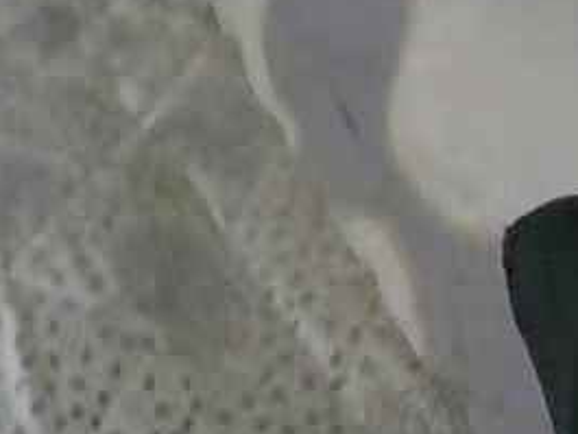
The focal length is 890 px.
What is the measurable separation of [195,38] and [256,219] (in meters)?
0.200

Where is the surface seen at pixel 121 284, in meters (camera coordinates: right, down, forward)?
(-0.096, 0.039, 0.498)

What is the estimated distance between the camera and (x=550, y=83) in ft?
1.409

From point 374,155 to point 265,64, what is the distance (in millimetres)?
134

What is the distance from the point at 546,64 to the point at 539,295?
35.2 cm

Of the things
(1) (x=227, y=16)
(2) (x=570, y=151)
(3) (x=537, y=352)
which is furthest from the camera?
(1) (x=227, y=16)

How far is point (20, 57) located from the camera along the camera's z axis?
0.645m

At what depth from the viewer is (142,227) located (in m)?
0.533

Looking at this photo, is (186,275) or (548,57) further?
(186,275)

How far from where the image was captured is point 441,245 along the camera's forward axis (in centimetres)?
44.5

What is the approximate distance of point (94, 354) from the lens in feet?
1.519

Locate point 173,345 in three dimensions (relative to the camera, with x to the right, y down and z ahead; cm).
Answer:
(-6.2, 6.9, 47.4)

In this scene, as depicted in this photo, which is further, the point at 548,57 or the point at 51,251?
the point at 51,251

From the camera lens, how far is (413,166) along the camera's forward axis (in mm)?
459

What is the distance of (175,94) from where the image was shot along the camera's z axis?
2.069 feet

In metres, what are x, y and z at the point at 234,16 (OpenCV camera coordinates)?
(-0.039, -0.140, 0.615)

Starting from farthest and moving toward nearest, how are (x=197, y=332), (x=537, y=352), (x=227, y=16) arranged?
(x=227, y=16) → (x=197, y=332) → (x=537, y=352)

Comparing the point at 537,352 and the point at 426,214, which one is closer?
the point at 537,352

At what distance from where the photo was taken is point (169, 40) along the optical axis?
0.678 metres

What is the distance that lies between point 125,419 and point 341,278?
155 mm

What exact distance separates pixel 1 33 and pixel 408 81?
13.92 inches

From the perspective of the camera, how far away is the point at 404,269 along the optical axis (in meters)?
0.471

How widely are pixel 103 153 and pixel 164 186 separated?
0.166 ft
